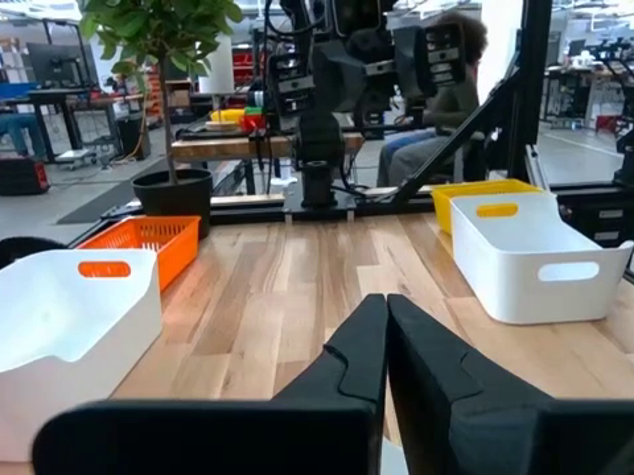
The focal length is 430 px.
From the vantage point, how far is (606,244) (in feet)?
2.614

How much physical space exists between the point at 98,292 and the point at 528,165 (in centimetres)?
69.2

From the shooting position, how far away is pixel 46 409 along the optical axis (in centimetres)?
31.1

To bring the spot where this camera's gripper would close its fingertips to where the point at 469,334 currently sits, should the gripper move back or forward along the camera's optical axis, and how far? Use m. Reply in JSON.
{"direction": "forward", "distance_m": 0.312}

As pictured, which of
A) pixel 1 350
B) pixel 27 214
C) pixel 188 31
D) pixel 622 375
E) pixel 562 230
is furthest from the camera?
pixel 27 214

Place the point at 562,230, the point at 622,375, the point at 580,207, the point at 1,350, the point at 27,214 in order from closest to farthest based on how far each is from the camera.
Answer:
the point at 622,375
the point at 1,350
the point at 562,230
the point at 580,207
the point at 27,214

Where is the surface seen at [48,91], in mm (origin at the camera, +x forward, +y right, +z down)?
(4684, -2784, -1520)

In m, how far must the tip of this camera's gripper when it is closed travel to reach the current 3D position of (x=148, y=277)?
0.384

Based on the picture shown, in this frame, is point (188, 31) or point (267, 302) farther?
point (188, 31)

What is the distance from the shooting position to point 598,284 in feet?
1.314

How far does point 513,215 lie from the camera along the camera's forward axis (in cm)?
57.9

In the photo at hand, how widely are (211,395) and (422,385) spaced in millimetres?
337

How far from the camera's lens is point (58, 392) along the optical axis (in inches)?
12.37

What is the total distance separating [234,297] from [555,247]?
41.4 centimetres

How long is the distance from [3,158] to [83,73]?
46.86 inches

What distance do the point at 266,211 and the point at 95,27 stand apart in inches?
14.52

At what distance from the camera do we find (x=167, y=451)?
0.035 metres

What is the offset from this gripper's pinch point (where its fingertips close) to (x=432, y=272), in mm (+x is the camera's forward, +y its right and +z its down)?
(450, 135, 26)

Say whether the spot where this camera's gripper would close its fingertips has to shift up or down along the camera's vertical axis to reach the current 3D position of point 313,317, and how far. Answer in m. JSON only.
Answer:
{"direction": "down", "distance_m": 0.069}

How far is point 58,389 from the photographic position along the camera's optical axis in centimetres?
31.3

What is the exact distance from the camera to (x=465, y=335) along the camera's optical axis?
0.418m

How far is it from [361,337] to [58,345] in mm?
479

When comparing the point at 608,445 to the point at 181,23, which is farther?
the point at 181,23

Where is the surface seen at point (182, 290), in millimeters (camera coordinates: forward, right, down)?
(561, -169, 68)

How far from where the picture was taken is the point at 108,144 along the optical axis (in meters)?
5.865

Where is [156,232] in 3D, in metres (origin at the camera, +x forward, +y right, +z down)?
(0.664, -0.239, -0.007)

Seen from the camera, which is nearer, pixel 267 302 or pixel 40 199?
pixel 267 302
